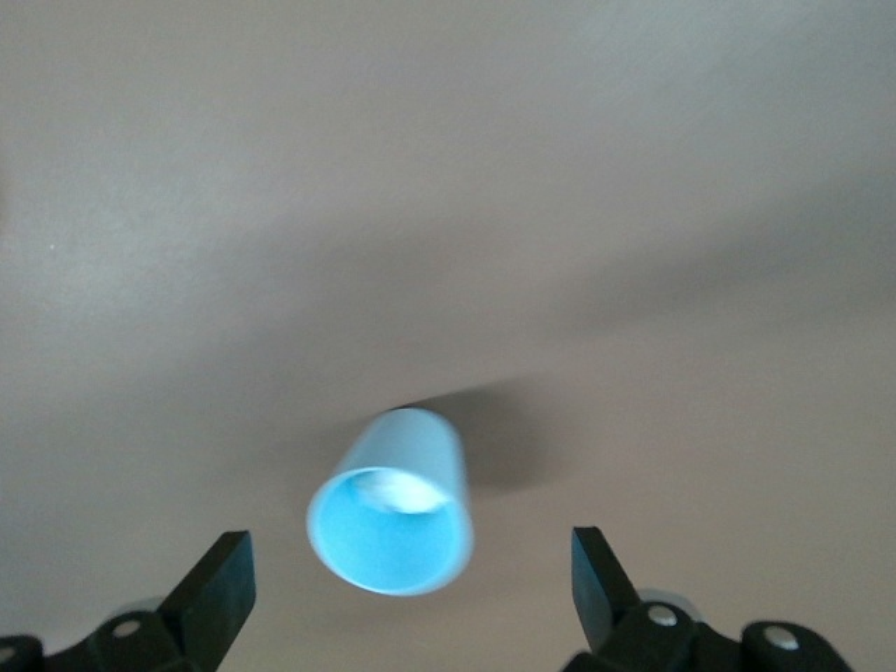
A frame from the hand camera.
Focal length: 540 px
Point to the cup.
=> (392,506)
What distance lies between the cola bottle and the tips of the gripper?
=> There isn't a cola bottle in this view.
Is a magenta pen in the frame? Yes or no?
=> No
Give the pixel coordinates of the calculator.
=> This photo doesn't show any calculator.
